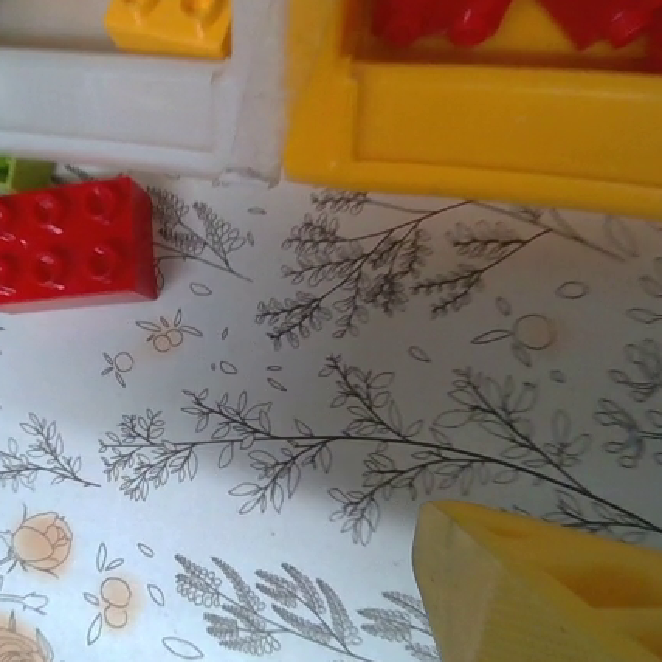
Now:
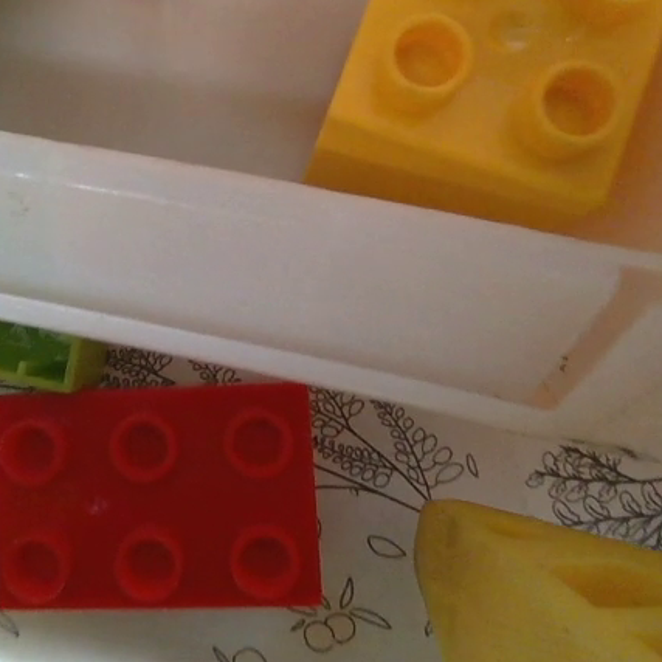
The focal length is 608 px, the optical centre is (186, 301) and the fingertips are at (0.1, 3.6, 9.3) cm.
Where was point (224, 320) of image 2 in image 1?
[68, 128]
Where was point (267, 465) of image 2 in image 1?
[102, 214]
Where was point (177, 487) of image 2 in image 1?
[60, 231]
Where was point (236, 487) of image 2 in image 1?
[89, 229]
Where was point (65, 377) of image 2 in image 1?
[7, 179]
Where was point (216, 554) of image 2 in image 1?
[78, 264]
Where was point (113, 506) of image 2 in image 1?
[28, 242]
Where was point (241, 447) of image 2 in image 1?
[92, 208]
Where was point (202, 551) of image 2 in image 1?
[71, 263]
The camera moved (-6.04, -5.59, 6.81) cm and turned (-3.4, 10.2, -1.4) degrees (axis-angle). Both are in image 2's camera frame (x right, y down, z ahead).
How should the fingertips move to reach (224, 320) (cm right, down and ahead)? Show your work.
Same point in image 1: (68, 128)
Lens distortion: small
With the camera's turn undone = (68, 128) rotated by (3.4, -10.2, 1.4) degrees = (-48, 73)
Shift in x = -48 - 224 = -272 px
Pixels from centre = -48 - 186 = -234 px
Depth = (focal length * move right - pixels from centre * move ahead) / shift = (608 * (-6.04) - (-234) * 6.81) / (-272) = (-3672.32 - (-1593.54)) / (-272) = -2078.78 / (-272) = 7.6 cm
Right of the camera = (x - centre x) * depth / focal length = (224 - 186) * 7.6 / 608 = 0.5 cm
Down from the camera = (y - centre y) * depth / focal length = (320 - 301) * 7.6 / 608 = 0.2 cm
Offset = (right, down, depth) - fingertips = (0.5, 0.2, 7.6) - (0.1, 3.6, 9.3) = (0.4, -3.4, -1.7) cm
Between the fingers? no
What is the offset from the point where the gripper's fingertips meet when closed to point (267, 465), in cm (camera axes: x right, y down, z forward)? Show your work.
Same point in image 1: (102, 214)
Lens distortion: small
With the camera's turn undone = (102, 214) rotated by (3.4, -10.2, 1.4) degrees = (-11, 169)
Shift in y = 169 - 465 = -296 px
Pixels from centre = 169 - 301 = -132 px
Depth = (focal length * move down - pixels from centre * move ahead) / shift = (608 * (-5.59) - (-132) * 6.81) / (-296) = (-3398.72 - (-898.92)) / (-296) = -2499.8 / (-296) = 8.4 cm
Right of the camera = (x - centre x) * depth / focal length = (267 - 186) * 8.4 / 608 = 1.1 cm
Down from the camera = (y - centre y) * depth / focal length = (465 - 301) * 8.4 / 608 = 2.3 cm
Offset = (right, down, depth) - fingertips = (1.1, 2.3, 8.4) - (0.1, 3.6, 9.3) = (1.0, -1.3, -0.9) cm
Between the fingers? maybe
